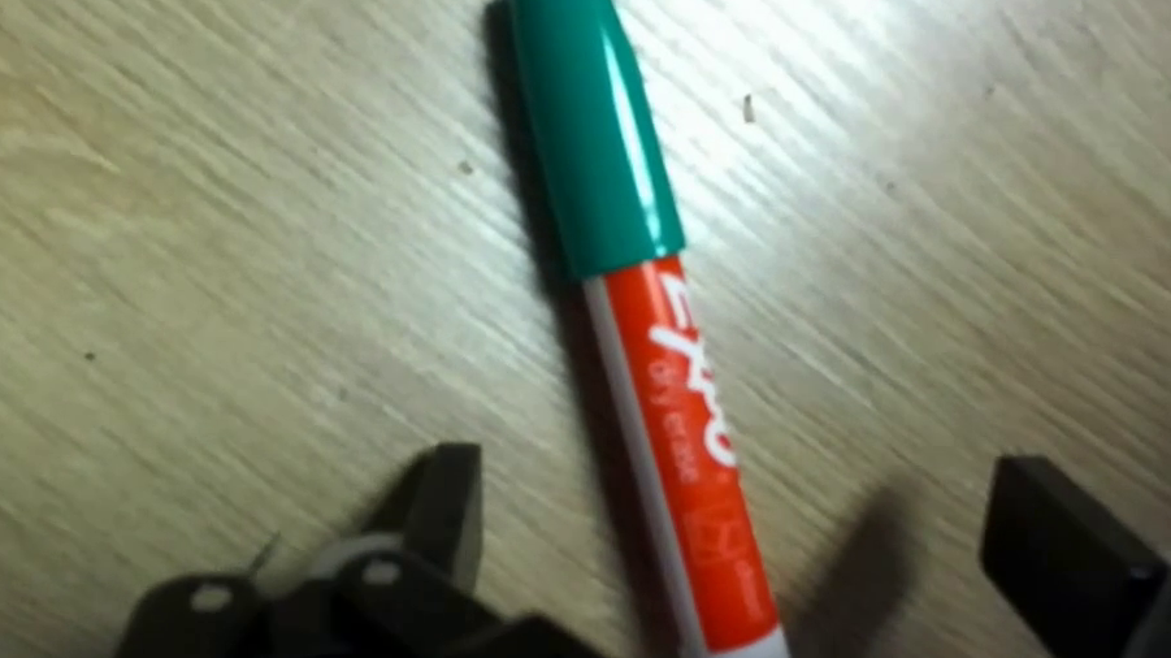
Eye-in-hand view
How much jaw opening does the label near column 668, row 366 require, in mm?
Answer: 13 millimetres
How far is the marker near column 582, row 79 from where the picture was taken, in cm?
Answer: 15 centimetres
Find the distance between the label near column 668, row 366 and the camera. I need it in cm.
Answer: 16 centimetres
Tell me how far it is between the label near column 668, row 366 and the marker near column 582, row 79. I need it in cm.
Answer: 5 centimetres
